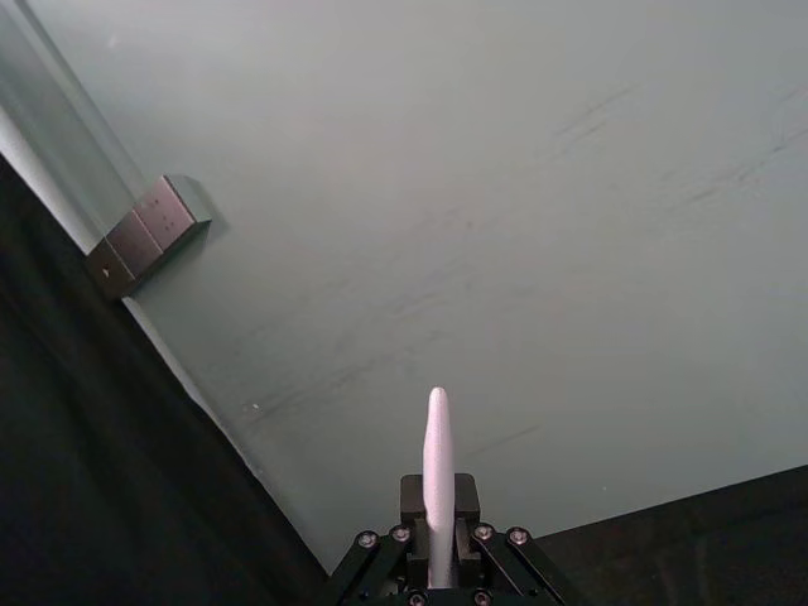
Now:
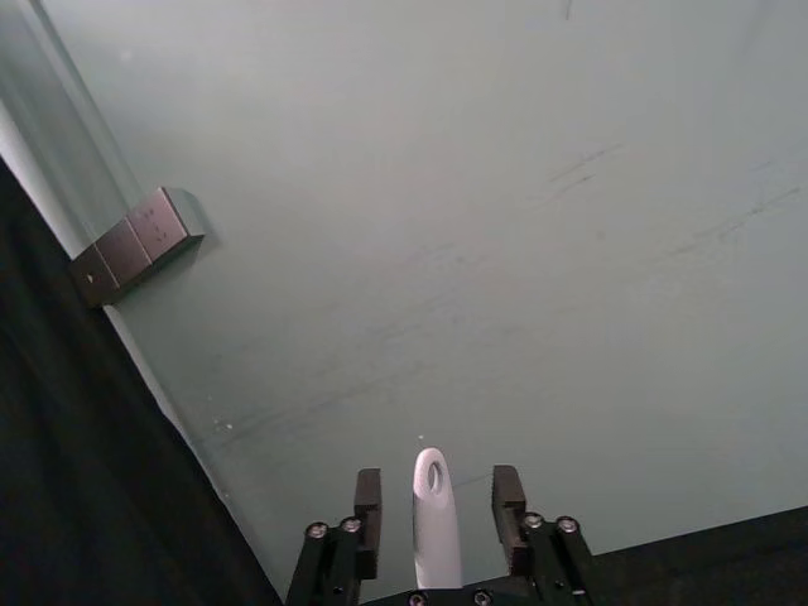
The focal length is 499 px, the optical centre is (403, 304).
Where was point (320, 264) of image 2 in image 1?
[328, 240]
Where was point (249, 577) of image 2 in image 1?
[289, 547]
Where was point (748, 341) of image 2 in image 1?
[773, 286]
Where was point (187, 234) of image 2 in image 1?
[194, 220]
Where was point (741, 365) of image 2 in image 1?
[767, 311]
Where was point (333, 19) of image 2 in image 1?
out of view
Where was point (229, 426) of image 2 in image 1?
[255, 405]
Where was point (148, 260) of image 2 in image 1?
[159, 250]
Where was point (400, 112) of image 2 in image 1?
[396, 76]
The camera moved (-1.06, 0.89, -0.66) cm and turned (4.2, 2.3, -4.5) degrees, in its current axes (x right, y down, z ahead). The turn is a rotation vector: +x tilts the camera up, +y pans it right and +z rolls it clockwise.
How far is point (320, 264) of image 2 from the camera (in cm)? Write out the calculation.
In image 1: (328, 240)
Lens distortion: small
With the camera's turn undone = (328, 240) rotated by (-4.2, -2.3, 4.5) degrees = (312, 270)
Parallax in x = 312 - 320 = -8 px, too small to triangulate
Depth ≈ 74.4 cm
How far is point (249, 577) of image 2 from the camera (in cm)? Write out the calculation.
In image 1: (289, 547)
Lens distortion: small
With the camera's turn undone = (289, 547) rotated by (-4.2, -2.3, 4.5) degrees = (242, 586)
Parallax in y = 586 - 577 = 9 px, too small to triangulate
Depth ≈ 86.0 cm
